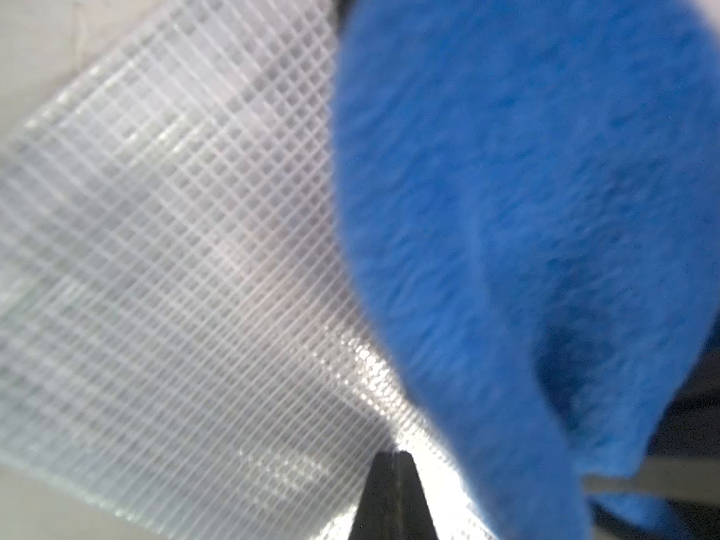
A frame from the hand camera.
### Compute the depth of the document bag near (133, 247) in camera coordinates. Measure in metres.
0.062 m

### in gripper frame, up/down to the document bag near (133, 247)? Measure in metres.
up by 0.065 m

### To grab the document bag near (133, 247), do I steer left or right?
left

